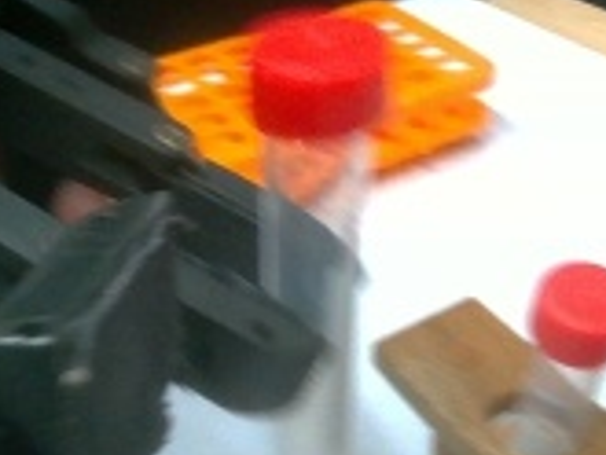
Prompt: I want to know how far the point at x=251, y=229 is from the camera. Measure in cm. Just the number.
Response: 15.5

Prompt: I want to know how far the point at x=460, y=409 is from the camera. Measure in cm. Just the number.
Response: 19.6

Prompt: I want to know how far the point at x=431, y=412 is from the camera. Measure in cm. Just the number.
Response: 20.0

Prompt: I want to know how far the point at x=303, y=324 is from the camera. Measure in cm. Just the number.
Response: 13.6

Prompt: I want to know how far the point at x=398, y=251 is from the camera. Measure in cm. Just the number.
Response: 38.1

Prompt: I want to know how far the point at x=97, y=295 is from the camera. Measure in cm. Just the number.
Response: 7.4

